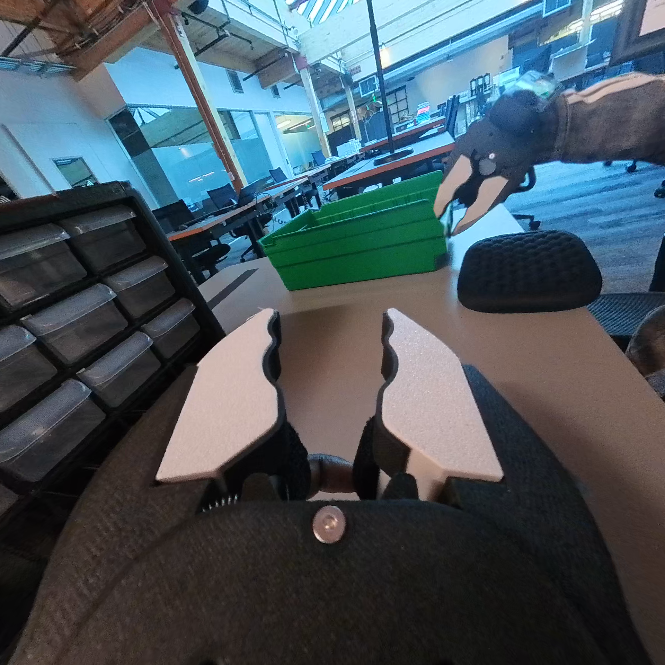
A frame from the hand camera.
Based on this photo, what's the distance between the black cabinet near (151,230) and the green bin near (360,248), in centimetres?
26 centimeters
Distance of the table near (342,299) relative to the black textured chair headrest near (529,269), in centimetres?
23 centimeters
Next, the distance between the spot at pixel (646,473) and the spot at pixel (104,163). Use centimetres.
627 centimeters
